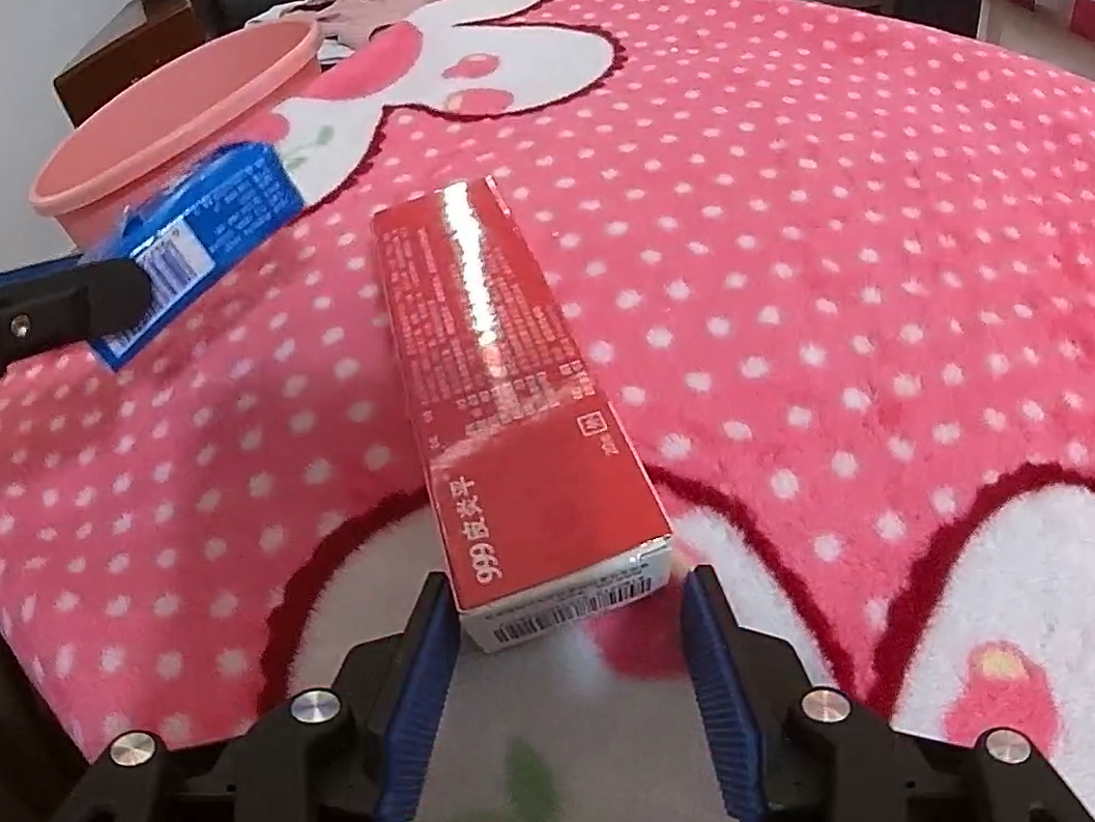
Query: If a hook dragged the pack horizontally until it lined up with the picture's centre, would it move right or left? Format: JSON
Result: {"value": "right"}
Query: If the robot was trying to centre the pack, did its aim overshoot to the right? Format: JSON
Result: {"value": "yes"}
